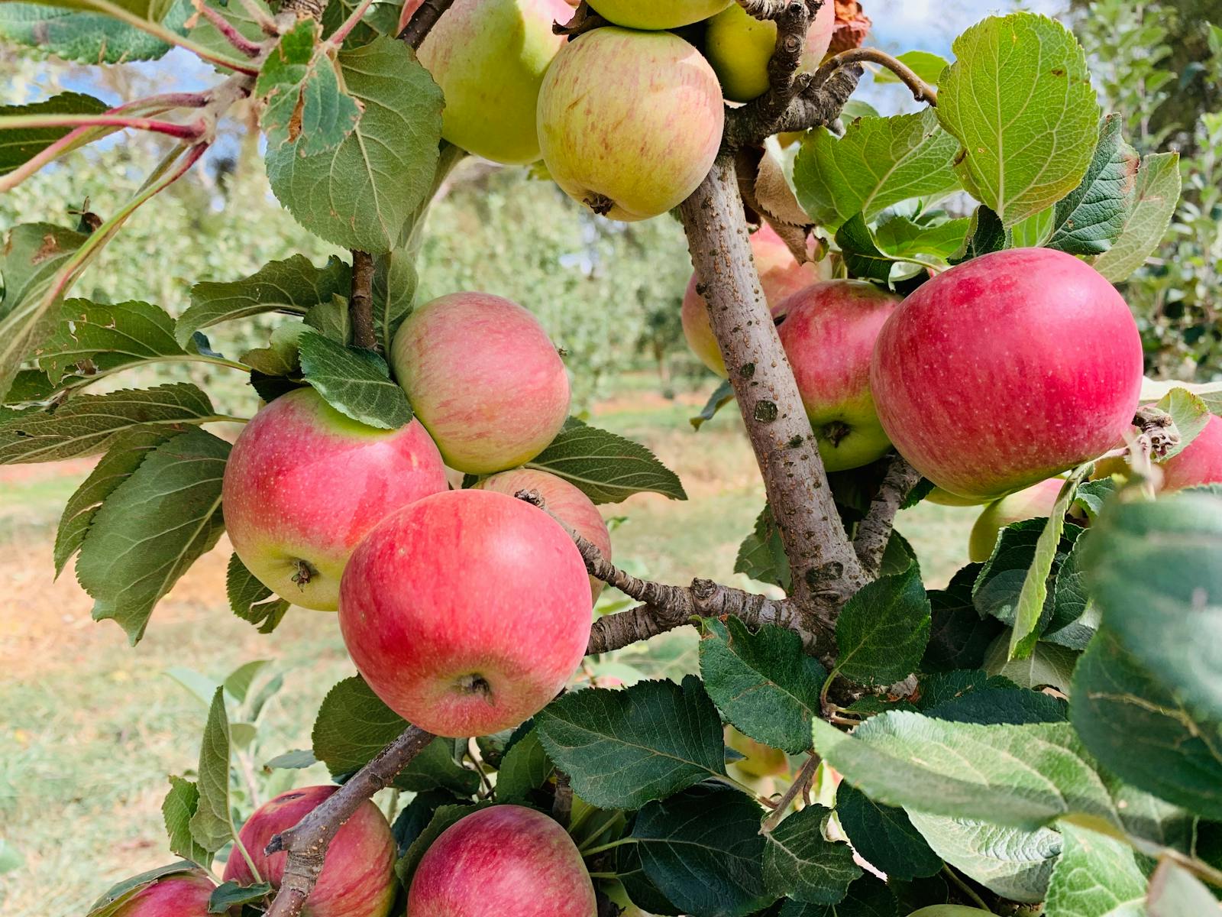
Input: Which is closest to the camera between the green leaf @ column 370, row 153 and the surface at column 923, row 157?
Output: green leaf @ column 370, row 153
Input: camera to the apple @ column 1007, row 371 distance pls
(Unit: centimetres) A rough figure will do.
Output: 34
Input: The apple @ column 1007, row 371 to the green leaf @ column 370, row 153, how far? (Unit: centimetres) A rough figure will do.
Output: 20
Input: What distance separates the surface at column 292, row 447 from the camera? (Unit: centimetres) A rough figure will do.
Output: 36
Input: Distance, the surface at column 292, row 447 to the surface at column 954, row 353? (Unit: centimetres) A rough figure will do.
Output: 20
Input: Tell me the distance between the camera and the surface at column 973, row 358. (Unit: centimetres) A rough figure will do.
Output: 34
